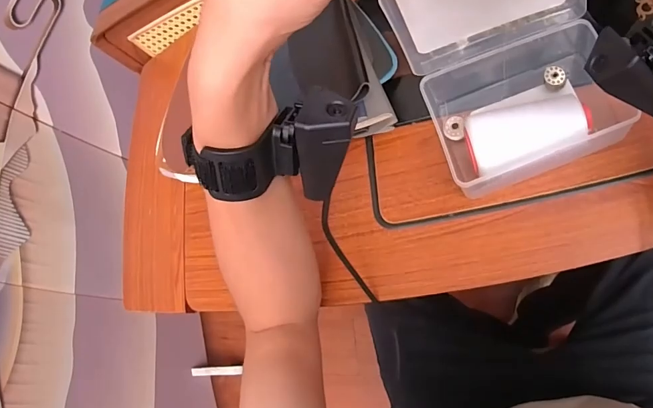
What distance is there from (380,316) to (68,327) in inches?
29.11

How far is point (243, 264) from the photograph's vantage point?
275 mm

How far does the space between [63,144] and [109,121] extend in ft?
0.476

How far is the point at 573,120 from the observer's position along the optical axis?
283 mm

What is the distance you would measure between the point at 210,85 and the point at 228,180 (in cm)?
5.6

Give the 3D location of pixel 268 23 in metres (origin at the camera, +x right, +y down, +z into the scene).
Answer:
(-0.026, -0.074, 0.160)

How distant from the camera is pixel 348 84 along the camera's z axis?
0.349 m

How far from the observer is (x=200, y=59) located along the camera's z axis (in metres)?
0.172

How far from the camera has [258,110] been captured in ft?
0.682

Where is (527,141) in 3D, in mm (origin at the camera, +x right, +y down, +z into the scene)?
(158, -47, 296)

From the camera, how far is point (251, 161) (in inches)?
8.50

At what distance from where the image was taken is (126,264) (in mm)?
572

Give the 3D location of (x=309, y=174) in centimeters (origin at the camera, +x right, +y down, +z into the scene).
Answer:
(-1.0, -1.8, 24.8)

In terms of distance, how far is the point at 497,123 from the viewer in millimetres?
300

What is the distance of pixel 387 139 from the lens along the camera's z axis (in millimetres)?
403
